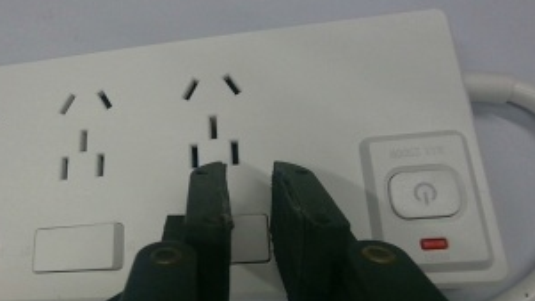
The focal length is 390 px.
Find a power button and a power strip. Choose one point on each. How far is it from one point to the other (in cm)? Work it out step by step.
Power button: at (423, 189), depth ≈ 10.5 cm
Power strip: at (25, 161), depth ≈ 13.3 cm
Difference across the image ≈ 12.2 cm
Depth difference = 13.3 - 10.5 = 2.8 cm
Straight-line distance = √(difference across the image² + depth difference²) = √(12.2² + 2.8²) = 12.5 cm
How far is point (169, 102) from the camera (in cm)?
12.8
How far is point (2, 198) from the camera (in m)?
0.13
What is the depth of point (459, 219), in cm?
10.2
